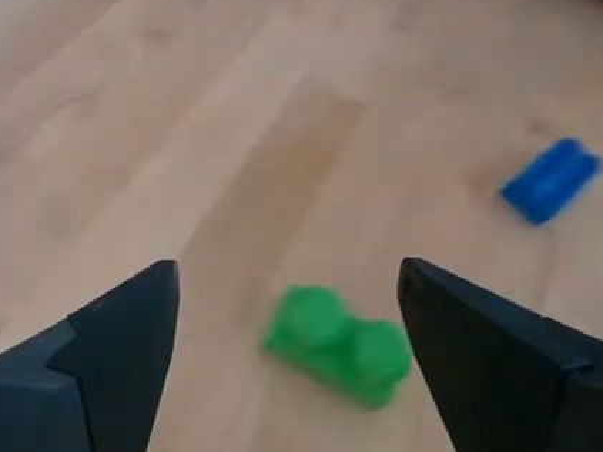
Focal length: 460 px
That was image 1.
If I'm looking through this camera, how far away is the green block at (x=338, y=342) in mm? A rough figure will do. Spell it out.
two hundred five millimetres

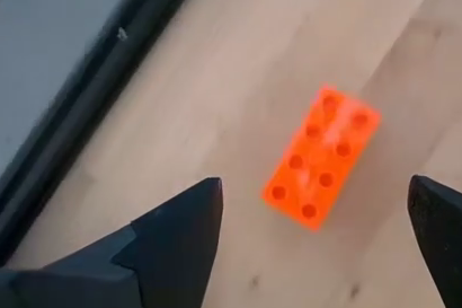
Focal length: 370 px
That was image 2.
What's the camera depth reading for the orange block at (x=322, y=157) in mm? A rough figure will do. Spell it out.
one hundred sixty-seven millimetres

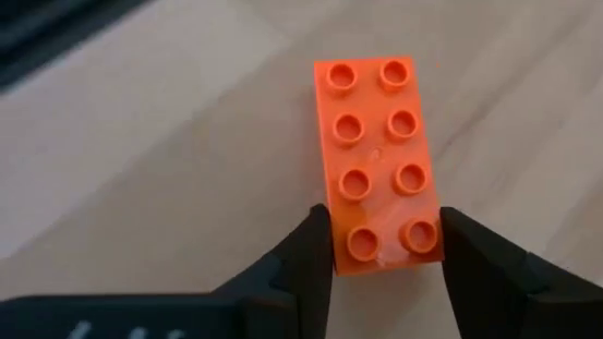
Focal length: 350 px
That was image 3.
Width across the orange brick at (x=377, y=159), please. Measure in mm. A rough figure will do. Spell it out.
twenty-nine millimetres

